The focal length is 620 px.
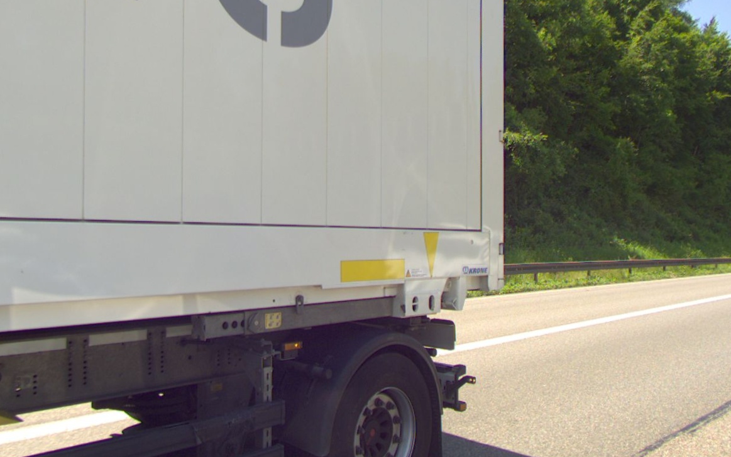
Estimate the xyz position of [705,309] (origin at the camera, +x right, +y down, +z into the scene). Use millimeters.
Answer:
(7111, 1673, 14607)

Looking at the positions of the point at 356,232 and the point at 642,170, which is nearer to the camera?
the point at 356,232

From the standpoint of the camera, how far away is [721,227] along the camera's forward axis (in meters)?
56.9

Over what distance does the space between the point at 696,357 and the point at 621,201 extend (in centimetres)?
3841

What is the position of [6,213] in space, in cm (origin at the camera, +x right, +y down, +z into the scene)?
(-114, -5, 184)

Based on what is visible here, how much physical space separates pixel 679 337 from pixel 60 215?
33.6ft

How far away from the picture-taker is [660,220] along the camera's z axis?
46.8 meters

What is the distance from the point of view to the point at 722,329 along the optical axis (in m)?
11.5

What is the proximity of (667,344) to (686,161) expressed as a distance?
6010cm

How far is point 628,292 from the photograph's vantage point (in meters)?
18.7

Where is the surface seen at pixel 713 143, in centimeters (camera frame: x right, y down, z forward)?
(3510, -836, 7077)

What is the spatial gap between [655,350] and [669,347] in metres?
0.42

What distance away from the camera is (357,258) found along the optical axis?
3.12 metres

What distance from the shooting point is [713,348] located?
9414 mm

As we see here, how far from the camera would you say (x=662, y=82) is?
171 ft

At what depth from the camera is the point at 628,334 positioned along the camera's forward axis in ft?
34.6

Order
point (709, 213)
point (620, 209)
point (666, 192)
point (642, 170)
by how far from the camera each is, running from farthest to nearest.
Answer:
point (709, 213), point (666, 192), point (642, 170), point (620, 209)

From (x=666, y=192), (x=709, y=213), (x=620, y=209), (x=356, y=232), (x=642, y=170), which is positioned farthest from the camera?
(x=709, y=213)

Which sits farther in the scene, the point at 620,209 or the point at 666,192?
the point at 666,192

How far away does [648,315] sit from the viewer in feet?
43.0

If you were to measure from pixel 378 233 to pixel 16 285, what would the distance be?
1.84 meters

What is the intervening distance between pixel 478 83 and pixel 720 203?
6406 centimetres

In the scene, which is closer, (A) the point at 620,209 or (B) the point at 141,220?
(B) the point at 141,220
